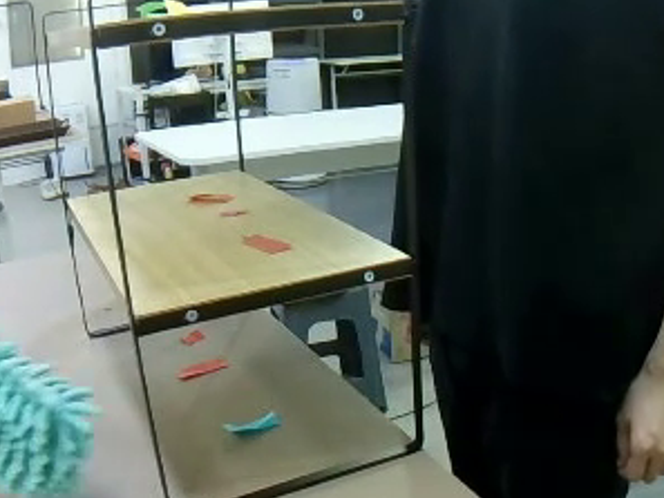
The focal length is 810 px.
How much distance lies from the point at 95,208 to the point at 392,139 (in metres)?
1.399

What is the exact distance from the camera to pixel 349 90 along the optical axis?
7141 millimetres

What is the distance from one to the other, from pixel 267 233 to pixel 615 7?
13.35 inches

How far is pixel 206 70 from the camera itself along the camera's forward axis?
5.989 m

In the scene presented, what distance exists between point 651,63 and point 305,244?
12.33 inches

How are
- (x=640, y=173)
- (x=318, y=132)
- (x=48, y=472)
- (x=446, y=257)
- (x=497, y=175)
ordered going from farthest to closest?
1. (x=318, y=132)
2. (x=446, y=257)
3. (x=497, y=175)
4. (x=640, y=173)
5. (x=48, y=472)

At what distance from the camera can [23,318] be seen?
0.973 meters

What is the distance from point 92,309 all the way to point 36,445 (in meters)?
0.479

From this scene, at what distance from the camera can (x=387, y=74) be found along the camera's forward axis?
281.98 inches

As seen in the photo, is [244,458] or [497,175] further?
[497,175]

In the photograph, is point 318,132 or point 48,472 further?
point 318,132

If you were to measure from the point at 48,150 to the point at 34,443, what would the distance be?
1997 millimetres

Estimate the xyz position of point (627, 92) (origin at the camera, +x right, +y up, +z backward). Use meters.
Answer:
(0.236, 0.132, -0.616)

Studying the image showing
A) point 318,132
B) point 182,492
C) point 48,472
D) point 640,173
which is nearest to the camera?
point 48,472

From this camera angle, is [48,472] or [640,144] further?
[640,144]

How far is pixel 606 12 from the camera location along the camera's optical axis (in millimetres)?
603

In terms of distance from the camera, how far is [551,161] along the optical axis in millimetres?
667

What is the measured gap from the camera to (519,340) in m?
0.744

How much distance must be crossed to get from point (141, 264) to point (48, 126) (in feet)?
6.653

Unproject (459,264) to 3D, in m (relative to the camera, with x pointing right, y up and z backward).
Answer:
(0.128, -0.015, -0.802)

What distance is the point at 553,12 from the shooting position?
0.627 meters

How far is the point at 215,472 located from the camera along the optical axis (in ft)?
2.020

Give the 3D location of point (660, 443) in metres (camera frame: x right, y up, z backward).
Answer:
(0.266, -0.155, -0.601)
